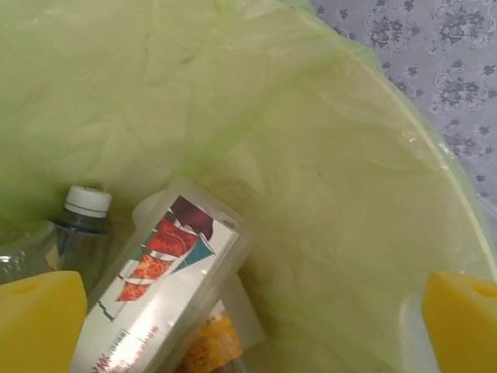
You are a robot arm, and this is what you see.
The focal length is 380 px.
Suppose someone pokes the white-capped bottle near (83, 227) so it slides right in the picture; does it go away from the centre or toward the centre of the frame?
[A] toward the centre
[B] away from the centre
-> [A]
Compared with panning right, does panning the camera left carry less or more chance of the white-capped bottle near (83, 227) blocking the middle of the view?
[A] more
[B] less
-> [A]
